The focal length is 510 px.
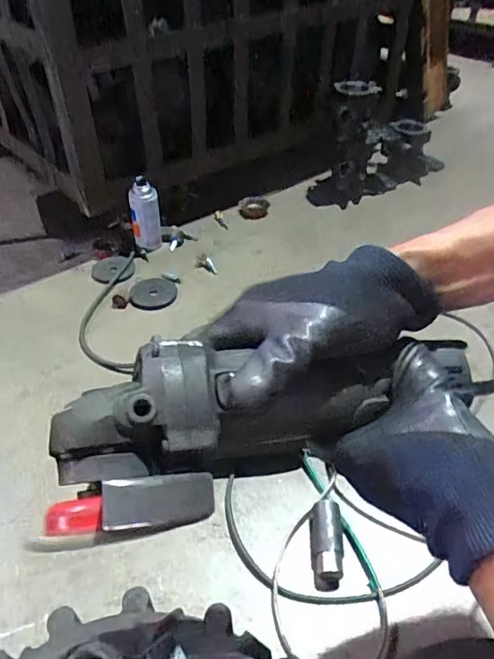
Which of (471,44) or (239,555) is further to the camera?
(471,44)

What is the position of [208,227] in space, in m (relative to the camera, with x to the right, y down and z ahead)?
(-0.091, -0.241, 1.193)

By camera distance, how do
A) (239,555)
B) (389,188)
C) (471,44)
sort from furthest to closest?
(471,44) → (389,188) → (239,555)

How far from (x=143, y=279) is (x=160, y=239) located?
14.1 centimetres

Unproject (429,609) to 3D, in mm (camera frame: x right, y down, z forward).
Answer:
(204, 311, 563)

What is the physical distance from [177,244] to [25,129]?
0.498 meters

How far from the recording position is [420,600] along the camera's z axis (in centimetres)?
56.9

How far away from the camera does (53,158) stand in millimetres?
1273

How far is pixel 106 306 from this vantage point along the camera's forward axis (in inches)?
37.47

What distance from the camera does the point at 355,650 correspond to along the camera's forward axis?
54.0cm

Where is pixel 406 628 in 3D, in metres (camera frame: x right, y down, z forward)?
(0.174, 0.326, 0.550)

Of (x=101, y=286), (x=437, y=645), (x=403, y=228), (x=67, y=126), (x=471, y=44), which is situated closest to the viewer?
(x=437, y=645)

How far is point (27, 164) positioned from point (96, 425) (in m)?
1.267

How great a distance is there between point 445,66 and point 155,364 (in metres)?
1.815

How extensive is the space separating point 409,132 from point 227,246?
2.084ft

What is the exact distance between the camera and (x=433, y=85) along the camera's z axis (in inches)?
64.92

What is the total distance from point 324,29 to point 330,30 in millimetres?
40

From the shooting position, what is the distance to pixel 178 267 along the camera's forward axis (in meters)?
1.076

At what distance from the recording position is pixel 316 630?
552mm

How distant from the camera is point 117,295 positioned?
3.173 feet

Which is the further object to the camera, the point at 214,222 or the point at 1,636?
the point at 214,222

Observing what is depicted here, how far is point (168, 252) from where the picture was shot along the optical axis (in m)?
1.120
